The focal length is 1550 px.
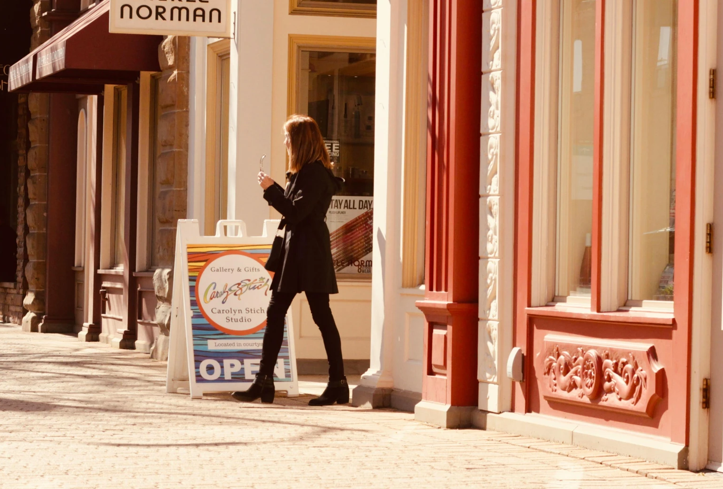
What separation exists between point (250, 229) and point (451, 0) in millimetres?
3434

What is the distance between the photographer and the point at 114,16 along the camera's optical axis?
39.3 ft

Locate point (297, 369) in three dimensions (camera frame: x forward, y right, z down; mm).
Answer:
(11639, -483, 938)

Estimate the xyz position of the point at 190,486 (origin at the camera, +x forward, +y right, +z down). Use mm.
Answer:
(6807, -749, 1062)

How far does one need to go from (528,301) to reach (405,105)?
1990 mm

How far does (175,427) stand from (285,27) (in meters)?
4.44

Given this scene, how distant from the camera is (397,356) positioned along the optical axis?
1044 cm

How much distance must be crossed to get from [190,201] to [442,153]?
4704 millimetres

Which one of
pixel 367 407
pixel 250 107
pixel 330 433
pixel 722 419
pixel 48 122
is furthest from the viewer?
pixel 48 122

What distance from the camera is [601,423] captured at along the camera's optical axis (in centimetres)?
832

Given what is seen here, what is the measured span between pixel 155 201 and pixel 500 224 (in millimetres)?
7022

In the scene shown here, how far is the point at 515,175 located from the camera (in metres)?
9.15

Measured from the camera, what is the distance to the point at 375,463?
7.65 meters

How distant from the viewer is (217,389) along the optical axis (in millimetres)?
10742

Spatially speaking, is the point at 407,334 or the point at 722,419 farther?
the point at 407,334

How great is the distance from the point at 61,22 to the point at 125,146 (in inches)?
122

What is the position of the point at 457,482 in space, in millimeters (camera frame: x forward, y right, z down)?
(7079, 439, 1086)

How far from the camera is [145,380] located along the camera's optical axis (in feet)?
40.1

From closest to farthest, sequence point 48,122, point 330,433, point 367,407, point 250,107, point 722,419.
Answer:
point 722,419 → point 330,433 → point 367,407 → point 250,107 → point 48,122

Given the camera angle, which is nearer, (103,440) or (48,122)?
(103,440)

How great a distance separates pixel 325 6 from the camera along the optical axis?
41.1 ft

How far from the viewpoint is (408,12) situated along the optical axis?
10.4 metres

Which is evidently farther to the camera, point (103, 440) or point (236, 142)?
point (236, 142)
